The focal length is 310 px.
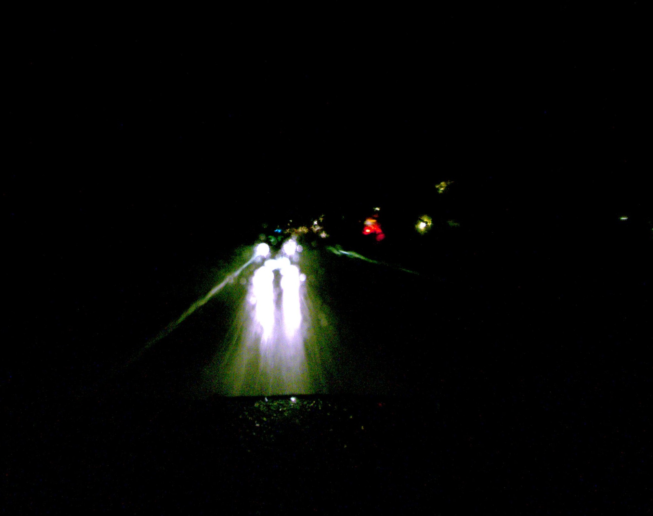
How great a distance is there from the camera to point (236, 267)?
15036 millimetres

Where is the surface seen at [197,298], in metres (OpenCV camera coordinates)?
(-3.11, 1.01, 7.29)

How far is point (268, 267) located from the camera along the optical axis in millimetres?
16014

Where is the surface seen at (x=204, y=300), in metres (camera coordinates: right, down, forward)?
(-3.01, 1.07, 7.48)

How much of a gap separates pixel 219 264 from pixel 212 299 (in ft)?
22.5

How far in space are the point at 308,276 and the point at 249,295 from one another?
12.6 ft

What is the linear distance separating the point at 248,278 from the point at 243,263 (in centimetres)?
526

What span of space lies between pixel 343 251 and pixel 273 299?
1661 cm

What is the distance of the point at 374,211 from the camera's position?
60.8 feet

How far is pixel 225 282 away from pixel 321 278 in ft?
11.4

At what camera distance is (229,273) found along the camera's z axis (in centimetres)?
1243

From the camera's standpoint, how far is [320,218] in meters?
58.8

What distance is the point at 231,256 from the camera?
18966 millimetres

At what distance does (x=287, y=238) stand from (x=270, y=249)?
311 centimetres

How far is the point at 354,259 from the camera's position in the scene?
62.6 feet

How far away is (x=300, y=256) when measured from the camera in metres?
22.3

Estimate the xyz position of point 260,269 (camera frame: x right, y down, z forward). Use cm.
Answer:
(-319, 58, 1496)

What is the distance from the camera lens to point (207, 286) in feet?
31.0
